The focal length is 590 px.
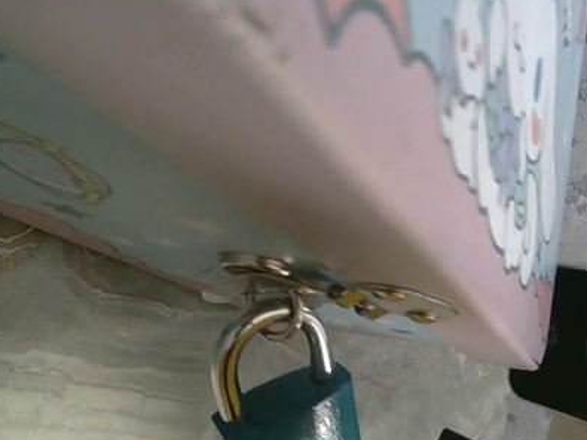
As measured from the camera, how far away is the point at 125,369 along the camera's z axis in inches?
5.32

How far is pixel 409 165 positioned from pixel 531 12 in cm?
5.8

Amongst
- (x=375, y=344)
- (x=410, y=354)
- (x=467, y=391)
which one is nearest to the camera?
(x=375, y=344)

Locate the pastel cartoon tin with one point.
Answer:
[271, 78]

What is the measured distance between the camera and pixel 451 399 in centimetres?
38.9

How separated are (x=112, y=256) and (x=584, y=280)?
0.401 feet

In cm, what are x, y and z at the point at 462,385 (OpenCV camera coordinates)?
(12.4, 12.1, 41.4)

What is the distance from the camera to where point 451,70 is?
7.7 cm

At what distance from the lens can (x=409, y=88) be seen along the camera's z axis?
0.221 feet

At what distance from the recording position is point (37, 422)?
11.6cm

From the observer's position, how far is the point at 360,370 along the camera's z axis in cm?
25.1

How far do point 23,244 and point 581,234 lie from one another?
64.7 centimetres

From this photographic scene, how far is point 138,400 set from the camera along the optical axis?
140 millimetres

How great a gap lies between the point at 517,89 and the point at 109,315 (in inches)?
3.78

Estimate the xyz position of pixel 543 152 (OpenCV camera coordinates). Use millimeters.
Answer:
(55, -15, 129)

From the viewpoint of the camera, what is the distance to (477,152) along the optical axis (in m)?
0.090

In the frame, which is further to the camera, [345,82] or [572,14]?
[572,14]

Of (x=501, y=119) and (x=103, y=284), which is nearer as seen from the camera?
(x=501, y=119)
